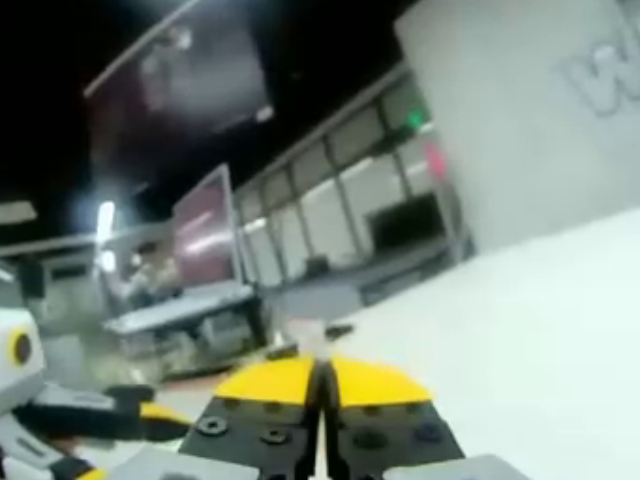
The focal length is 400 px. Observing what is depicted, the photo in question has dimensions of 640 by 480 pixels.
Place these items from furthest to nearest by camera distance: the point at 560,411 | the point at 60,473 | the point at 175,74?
1. the point at 175,74
2. the point at 560,411
3. the point at 60,473

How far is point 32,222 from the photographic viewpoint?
161.35 inches

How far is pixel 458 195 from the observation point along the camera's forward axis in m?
2.866

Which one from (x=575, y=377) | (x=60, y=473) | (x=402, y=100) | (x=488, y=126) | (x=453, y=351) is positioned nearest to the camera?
(x=60, y=473)

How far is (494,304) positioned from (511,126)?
7.692 ft

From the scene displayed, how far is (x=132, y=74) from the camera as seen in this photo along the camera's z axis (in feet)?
2.753

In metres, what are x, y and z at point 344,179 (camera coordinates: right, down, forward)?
(0.287, -0.707, 4.611)

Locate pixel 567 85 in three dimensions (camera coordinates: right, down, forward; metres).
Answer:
(1.678, -0.967, 2.151)

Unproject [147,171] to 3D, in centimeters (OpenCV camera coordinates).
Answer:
(-39.6, -14.8, 84.5)

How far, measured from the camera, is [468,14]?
245.1cm

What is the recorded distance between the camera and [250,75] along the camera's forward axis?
68.6 cm

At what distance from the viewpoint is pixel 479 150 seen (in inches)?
105.89

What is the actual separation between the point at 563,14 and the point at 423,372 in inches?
107.93

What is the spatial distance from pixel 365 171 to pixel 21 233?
433.2 cm

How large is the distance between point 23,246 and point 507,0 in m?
5.673

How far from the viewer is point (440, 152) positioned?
2859 millimetres

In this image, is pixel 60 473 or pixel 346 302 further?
pixel 346 302

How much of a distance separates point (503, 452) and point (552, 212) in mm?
2674

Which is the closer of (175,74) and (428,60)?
(175,74)

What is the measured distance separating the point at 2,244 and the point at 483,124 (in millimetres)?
5369

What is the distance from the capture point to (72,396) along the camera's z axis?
0.788 feet

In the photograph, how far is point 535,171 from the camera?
2.449 metres
